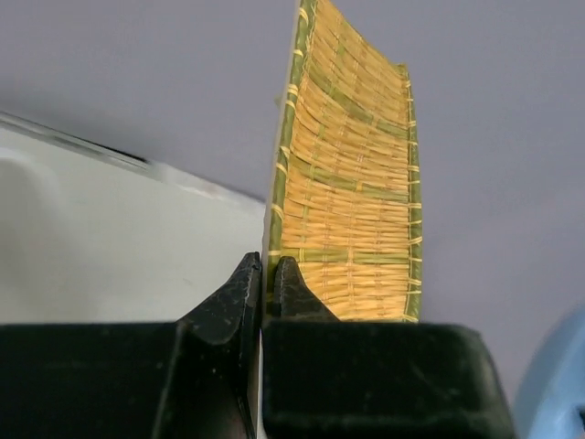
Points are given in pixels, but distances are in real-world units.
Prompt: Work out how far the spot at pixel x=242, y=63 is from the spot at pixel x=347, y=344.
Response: Approx. 497 mm

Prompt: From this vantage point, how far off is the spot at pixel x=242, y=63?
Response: Approx. 474 mm

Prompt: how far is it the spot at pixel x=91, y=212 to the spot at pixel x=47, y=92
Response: Approx. 176 mm

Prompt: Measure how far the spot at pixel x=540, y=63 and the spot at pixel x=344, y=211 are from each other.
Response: Approx. 489 mm

